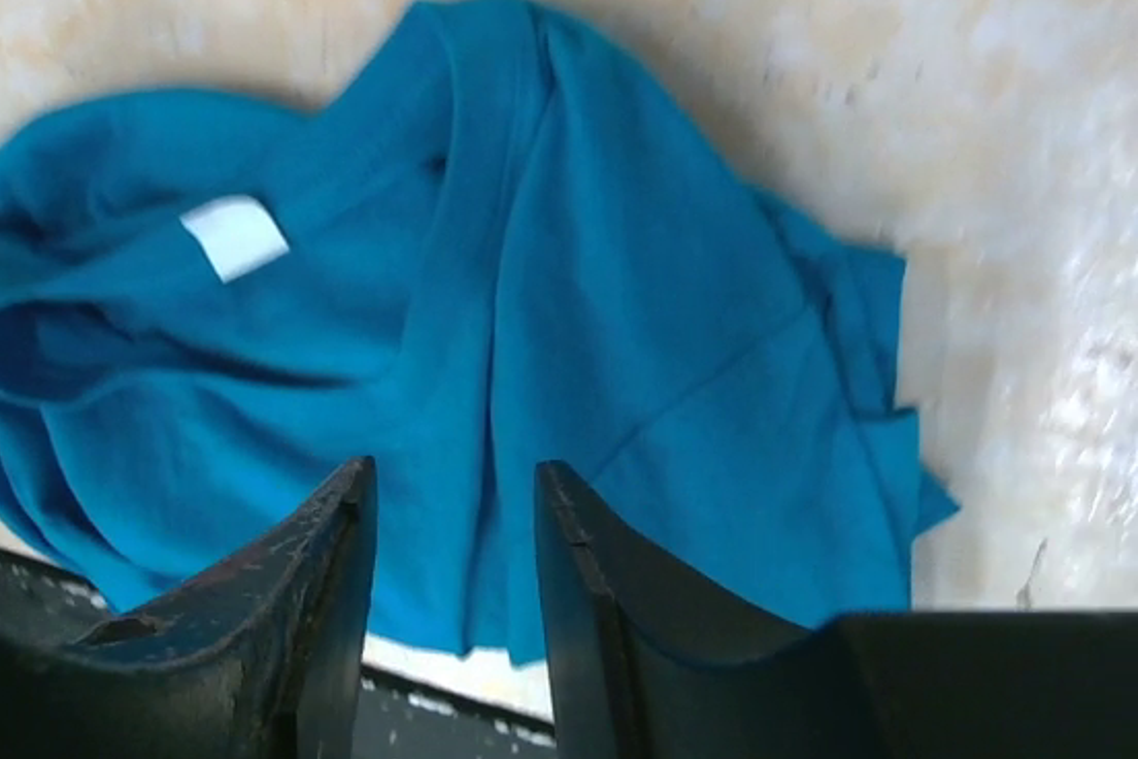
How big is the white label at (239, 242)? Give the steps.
Actual span ≈ 2.3 cm
Opposite edges: (218, 201), (253, 270)
Span in the image = √((253 - 218)² + (270 - 201)²) = 77 px
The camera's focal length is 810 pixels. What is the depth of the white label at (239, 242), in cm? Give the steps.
Distance = focal length × actual span / span in the image = 810 × 2.3 / 77 = 24.2 cm
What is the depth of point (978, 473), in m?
0.21
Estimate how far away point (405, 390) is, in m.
0.23
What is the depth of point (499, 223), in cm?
21.0
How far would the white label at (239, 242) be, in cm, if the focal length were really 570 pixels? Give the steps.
Distance = focal length × actual span / span in the image = 570 × 2.3 / 77 = 17.0 cm
